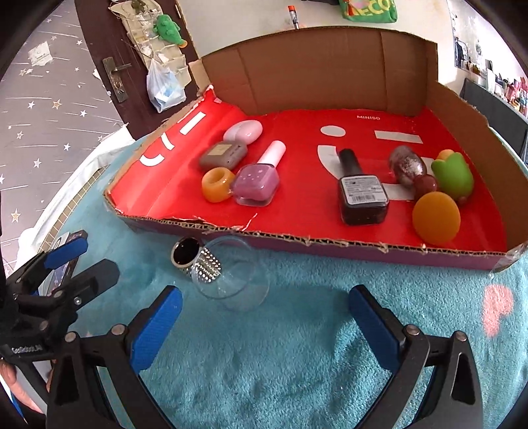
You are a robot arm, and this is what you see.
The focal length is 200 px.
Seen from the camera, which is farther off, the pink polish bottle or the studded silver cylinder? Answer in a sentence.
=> The more distant is the pink polish bottle.
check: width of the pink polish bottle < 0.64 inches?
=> No
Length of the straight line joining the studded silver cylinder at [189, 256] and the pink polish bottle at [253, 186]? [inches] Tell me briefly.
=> Best guess: 3 inches.
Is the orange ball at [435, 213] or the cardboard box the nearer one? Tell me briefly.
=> The orange ball, I think.
